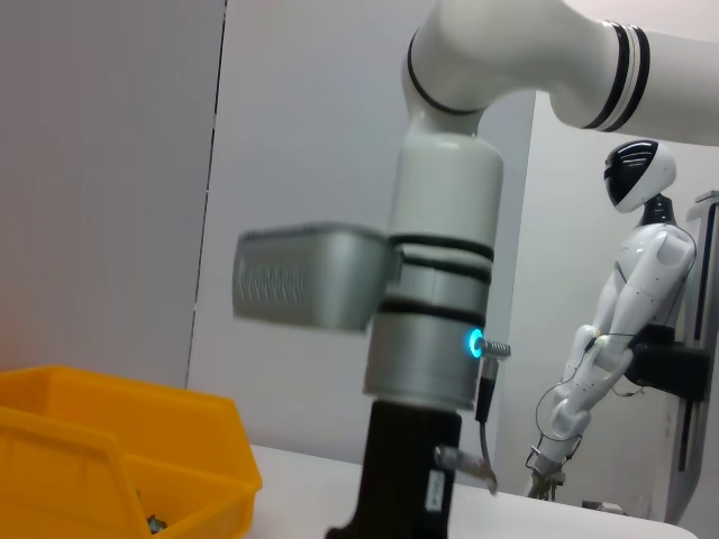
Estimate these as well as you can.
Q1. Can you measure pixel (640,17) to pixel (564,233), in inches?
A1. Approximately 31.2 in.

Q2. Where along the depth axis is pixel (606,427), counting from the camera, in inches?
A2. Approximately 93.4 in.

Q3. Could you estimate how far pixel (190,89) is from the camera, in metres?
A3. Approximately 0.814 m.

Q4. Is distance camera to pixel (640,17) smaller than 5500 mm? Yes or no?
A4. Yes.

